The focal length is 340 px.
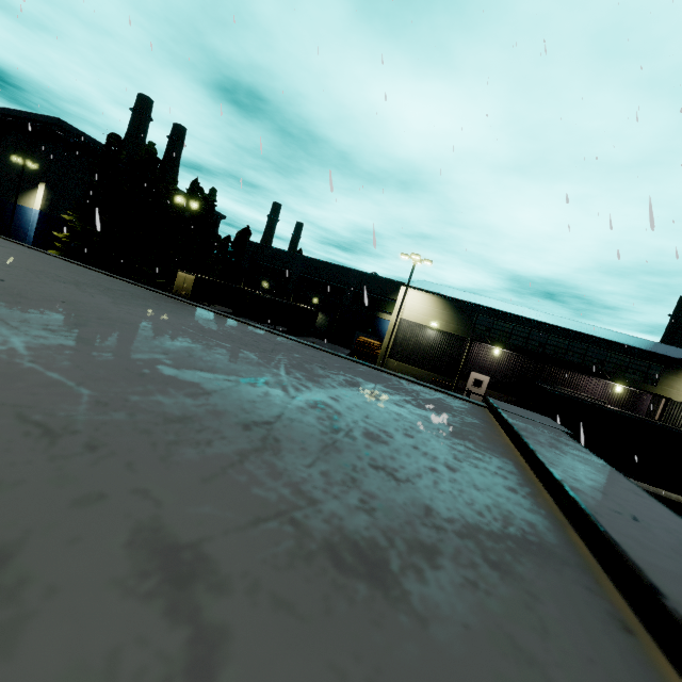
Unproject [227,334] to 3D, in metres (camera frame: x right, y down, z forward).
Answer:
(-0.35, -0.02, 1.05)

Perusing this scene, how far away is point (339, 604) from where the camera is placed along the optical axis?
21 centimetres

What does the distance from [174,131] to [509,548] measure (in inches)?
3102

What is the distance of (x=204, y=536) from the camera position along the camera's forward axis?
228mm

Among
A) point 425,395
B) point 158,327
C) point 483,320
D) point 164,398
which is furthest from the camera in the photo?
point 483,320

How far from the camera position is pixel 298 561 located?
23 cm

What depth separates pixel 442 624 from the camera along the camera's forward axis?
22 cm

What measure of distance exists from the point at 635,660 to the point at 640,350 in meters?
30.9

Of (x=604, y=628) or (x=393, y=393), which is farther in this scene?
(x=393, y=393)

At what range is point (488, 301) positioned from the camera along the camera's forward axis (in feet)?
105

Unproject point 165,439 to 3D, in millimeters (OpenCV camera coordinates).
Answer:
(-172, 97, 334)

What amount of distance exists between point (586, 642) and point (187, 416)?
16.0 inches

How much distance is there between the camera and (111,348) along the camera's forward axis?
559 mm

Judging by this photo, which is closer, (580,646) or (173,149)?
(580,646)

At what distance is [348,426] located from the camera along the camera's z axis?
1.77ft

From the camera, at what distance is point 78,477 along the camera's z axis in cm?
25

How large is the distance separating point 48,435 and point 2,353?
0.22m

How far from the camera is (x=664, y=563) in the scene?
0.34 meters

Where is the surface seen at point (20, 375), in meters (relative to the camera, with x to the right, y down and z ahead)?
(-0.35, 0.04, 0.37)

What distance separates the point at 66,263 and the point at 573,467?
2.07 m

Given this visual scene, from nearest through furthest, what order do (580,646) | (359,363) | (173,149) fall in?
(580,646) < (359,363) < (173,149)

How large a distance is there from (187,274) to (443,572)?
122 feet

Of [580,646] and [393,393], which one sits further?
[393,393]
